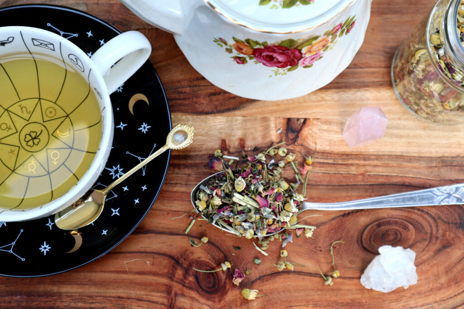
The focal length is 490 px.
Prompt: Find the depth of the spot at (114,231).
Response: 26.4 centimetres

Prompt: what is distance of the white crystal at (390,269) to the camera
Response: 27.2 centimetres

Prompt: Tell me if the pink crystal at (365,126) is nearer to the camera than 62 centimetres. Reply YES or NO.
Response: YES

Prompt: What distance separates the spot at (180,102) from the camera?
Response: 28.6 centimetres

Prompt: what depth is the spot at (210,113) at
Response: 28.6 centimetres

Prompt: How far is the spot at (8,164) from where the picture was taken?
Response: 25.8 centimetres

